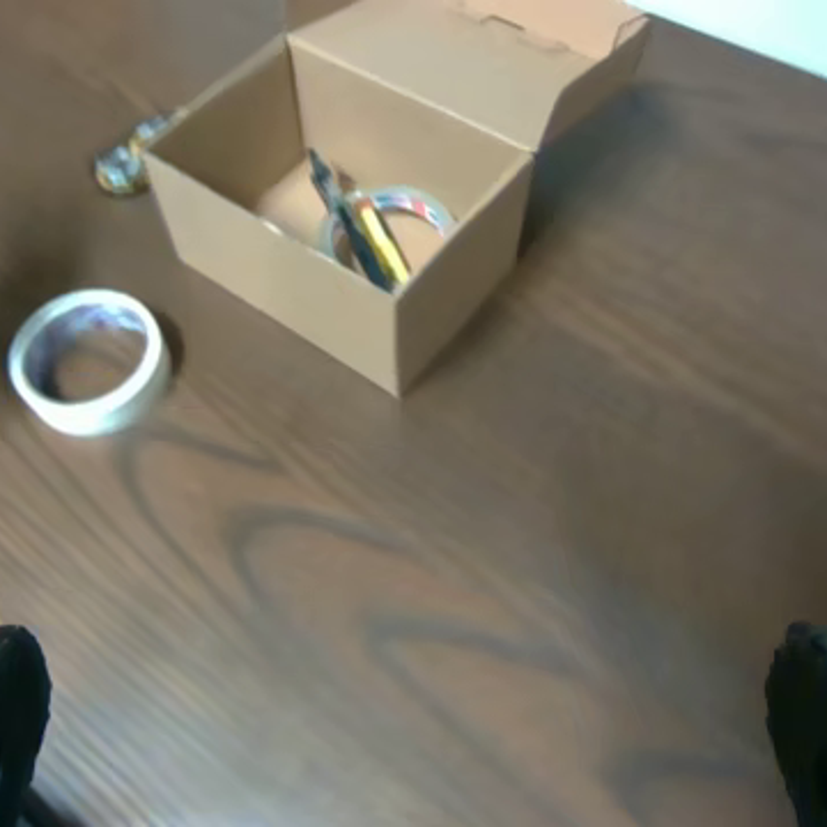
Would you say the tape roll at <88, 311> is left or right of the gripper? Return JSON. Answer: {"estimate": "left"}
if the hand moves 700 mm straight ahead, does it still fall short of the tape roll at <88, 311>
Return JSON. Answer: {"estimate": false}
